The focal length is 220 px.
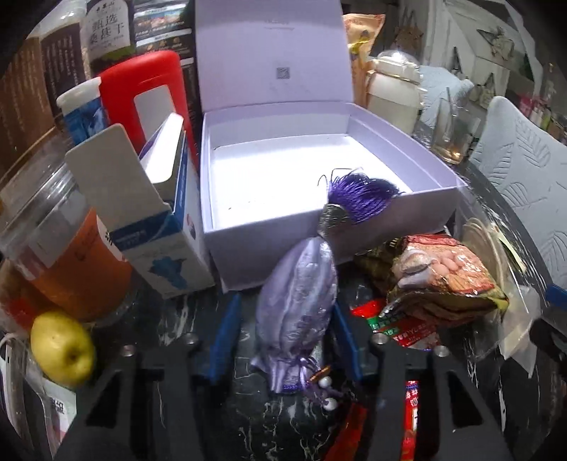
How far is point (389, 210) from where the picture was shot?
12.8 centimetres

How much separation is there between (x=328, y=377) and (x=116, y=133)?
15.1 cm

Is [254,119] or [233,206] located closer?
[233,206]

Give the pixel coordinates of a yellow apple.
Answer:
(62, 349)

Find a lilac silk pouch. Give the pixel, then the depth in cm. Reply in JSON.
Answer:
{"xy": [301, 301], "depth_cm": 9.2}

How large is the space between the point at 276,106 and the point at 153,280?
257 mm

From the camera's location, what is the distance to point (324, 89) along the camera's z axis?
0.255 metres

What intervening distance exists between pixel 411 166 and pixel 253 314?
0.747ft

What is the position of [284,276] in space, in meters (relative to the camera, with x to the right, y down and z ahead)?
(0.001, 0.016, 0.098)

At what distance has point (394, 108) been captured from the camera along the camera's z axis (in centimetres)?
26.1

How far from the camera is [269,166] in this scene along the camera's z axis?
23.8 cm

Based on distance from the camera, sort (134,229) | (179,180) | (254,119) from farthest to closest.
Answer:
(254,119) → (179,180) → (134,229)

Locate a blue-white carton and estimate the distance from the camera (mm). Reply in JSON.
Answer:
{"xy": [160, 227], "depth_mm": 92}

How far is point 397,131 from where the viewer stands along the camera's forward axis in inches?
8.41

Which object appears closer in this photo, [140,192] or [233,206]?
[140,192]

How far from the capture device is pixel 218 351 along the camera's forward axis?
73 mm

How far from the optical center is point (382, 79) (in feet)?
0.791

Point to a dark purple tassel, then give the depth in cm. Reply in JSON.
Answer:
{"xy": [358, 197], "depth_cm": 11.3}

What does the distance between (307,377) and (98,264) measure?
0.446 feet

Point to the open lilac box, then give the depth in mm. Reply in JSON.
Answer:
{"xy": [276, 241], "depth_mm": 118}

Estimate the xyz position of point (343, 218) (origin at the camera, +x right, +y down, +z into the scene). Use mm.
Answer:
(33, -11, 113)

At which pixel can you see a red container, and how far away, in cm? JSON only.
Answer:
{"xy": [141, 96], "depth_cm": 12.0}

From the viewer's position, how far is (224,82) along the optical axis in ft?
0.721
